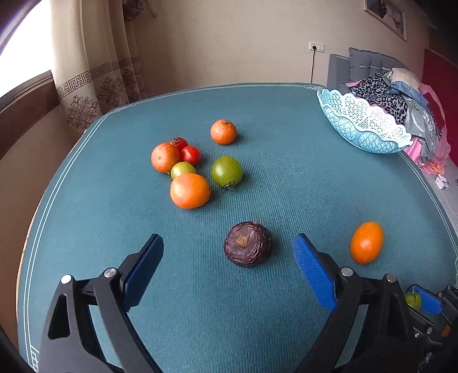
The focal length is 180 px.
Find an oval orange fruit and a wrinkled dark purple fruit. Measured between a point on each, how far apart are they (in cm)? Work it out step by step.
Oval orange fruit: at (366, 242), depth ≈ 11.7 cm
Wrinkled dark purple fruit: at (247, 244), depth ≈ 13.5 cm
Difference across the image ≈ 10.9 cm
Depth difference = 13.5 − 11.7 = 1.8 cm
Straight-line distance = √(difference across the image² + depth difference²) = √(10.9² + 1.8²) = 11.0 cm
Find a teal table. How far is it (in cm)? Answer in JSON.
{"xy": [286, 178], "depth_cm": 21.1}
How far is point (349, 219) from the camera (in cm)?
16.5
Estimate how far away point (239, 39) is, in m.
1.03
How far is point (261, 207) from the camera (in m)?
0.18
